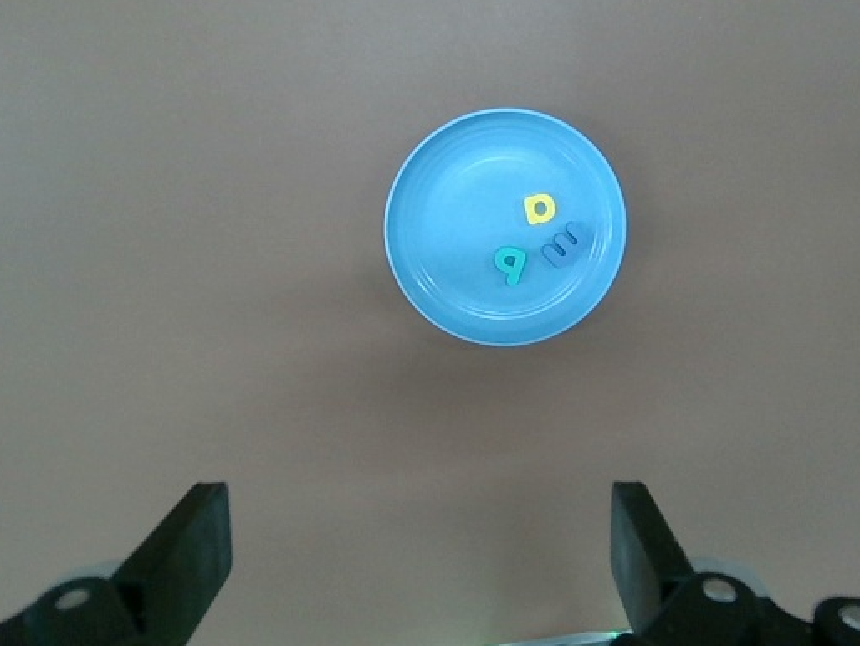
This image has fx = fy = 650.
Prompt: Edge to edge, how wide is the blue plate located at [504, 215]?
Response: About 19.5 centimetres.

